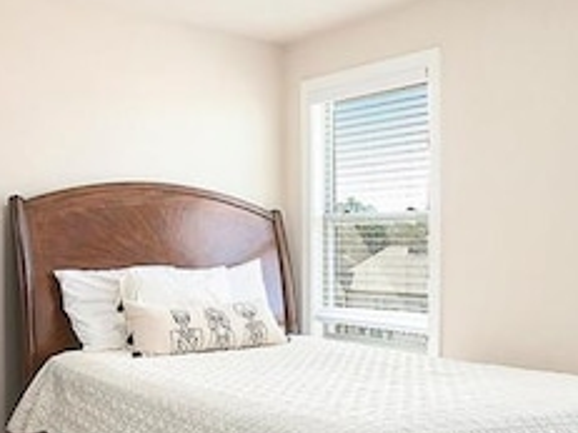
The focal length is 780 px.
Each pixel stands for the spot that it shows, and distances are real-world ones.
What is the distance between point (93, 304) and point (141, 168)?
873 millimetres

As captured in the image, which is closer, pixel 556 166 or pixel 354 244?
pixel 556 166

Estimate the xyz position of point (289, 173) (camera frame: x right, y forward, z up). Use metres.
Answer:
(-0.01, 4.82, 0.25)

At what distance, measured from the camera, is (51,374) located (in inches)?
133

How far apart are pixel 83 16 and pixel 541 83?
2274mm

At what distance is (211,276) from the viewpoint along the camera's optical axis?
4028 millimetres

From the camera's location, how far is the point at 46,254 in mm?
3689

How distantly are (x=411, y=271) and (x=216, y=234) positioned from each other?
109cm

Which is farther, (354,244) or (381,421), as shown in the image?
(354,244)

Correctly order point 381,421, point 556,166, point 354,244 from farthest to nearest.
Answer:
point 354,244, point 556,166, point 381,421

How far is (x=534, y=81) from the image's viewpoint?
137 inches

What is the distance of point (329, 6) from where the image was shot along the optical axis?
411cm

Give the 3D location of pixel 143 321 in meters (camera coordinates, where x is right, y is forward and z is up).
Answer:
(-0.66, 3.46, -0.48)

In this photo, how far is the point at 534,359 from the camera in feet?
11.2

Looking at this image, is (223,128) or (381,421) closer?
(381,421)

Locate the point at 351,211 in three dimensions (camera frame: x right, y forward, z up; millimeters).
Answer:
(354, 4504, 19)

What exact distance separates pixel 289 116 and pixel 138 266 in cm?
144

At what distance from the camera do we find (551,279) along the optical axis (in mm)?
3363

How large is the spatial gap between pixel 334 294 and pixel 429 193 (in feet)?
3.20

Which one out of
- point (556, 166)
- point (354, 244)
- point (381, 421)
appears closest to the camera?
point (381, 421)

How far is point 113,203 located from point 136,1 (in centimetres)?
103

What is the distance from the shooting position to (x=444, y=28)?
387 centimetres

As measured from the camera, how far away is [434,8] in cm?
393
